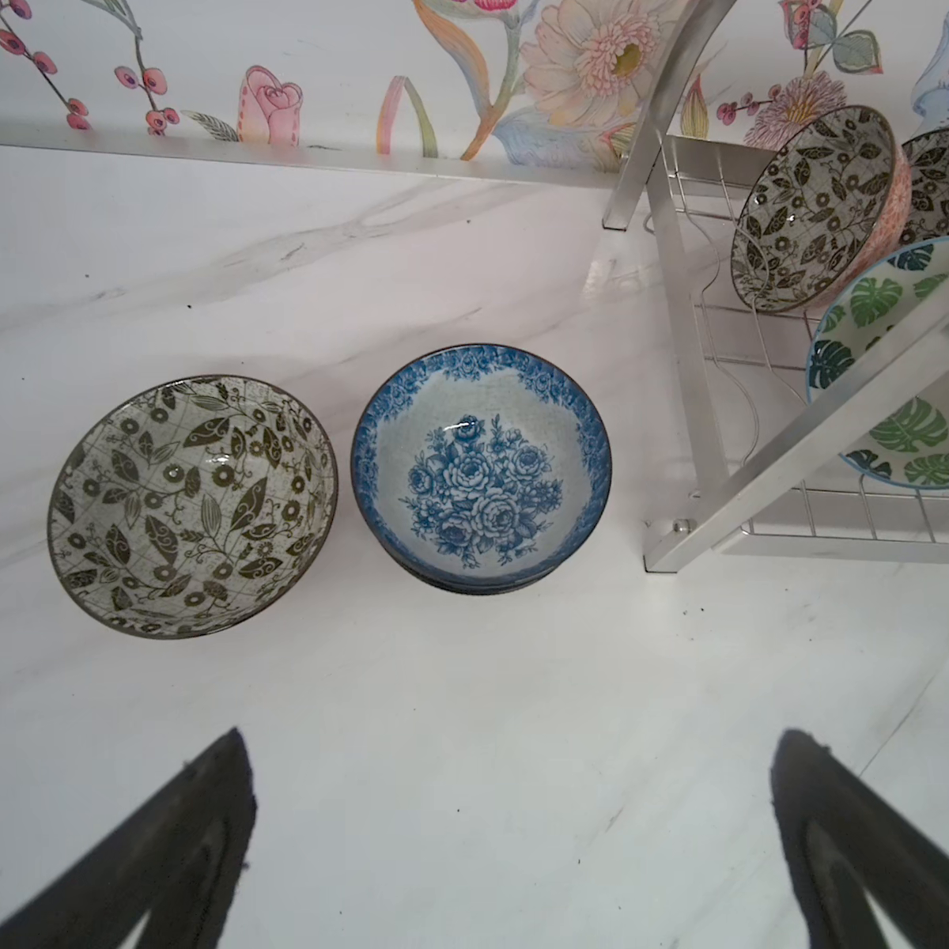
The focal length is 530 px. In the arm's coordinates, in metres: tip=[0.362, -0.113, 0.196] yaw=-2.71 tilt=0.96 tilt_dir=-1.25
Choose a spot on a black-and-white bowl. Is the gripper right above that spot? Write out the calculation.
Black-and-white bowl: pixel (191, 506)
Spot straight below the gripper: (454, 760)
Offset right in the picture: about -0.140 m
Offset up in the picture: about 0.109 m
Picture right, in the arm's axes = (cos(yaw), sin(yaw)) = (cos(-2.71), sin(-2.71)) = (-0.908, -0.418)
Picture up, in the arm's axes = (-sin(yaw), cos(yaw)) = (0.418, -0.908)
Move = offset right * picture right + offset up * picture up = -0.140 * (-0.908, -0.418) + 0.109 * (0.418, -0.908) = (0.173, -0.040) m
Goal = tip + move = (0.362, -0.113) + (0.173, -0.040) = (0.535, -0.153) m
Length of the move = sqrt(0.173^2 + (-0.040)^2) = 0.178 m
Lined up (within 0.02 m)? 0.178 >= 0.02, so no
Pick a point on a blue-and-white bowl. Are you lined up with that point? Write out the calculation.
Blue-and-white bowl: pixel (479, 466)
Spot straight below the gripper: (454, 760)
Offset right in the picture: about 0.005 m
Offset up in the picture: about 0.133 m
Picture right, in the arm's axes = (cos(yaw), sin(yaw)) = (cos(-2.71), sin(-2.71)) = (-0.908, -0.418)
Picture up, in the arm's axes = (-sin(yaw), cos(yaw)) = (0.418, -0.908)
Move = offset right * picture right + offset up * picture up = 0.005 * (-0.908, -0.418) + 0.133 * (0.418, -0.908) = (0.051, -0.123) m
Goal = tip + move = (0.362, -0.113) + (0.051, -0.123) = (0.413, -0.236) m
Length of the move = sqrt(0.051^2 + (-0.123)^2) = 0.133 m
Lined up (within 0.02 m)? 0.133 >= 0.02, so no
